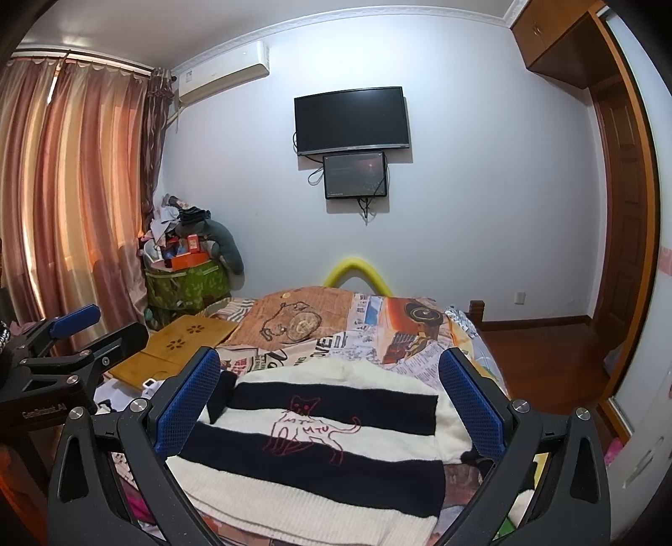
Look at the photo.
Find the depth of pixel <416, 453>. Tell me briefly. Answer: In camera coordinates, pixel <416, 453> has a depth of 0.31 m.
Distance to pixel <274, 229> exceeds distance to pixel <499, 200> by how much? Tell me briefly. Answer: Behind pixel <499, 200>, at a greater camera distance, sits pixel <274, 229>, by 0.41 m.
Where along the depth axis is pixel <270, 314>, counting from the camera? Tell me briefly. Answer: Pixel <270, 314> is at a depth of 0.97 m.
Is pixel <335, 142> nearer the camera than pixel <187, 161> is? (yes/no) Answer: yes
